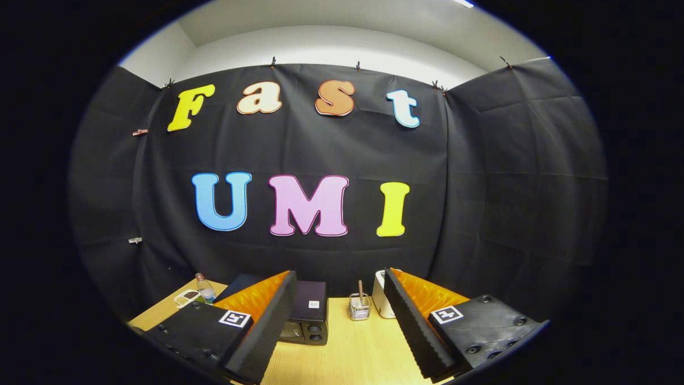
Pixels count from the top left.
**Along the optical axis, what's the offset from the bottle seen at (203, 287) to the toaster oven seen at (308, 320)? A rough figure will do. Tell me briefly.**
About -3 in.

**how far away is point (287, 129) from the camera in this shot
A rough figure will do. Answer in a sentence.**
The depth is 30 in.

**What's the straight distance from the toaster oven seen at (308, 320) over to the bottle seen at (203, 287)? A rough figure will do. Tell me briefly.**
roughly 17 in

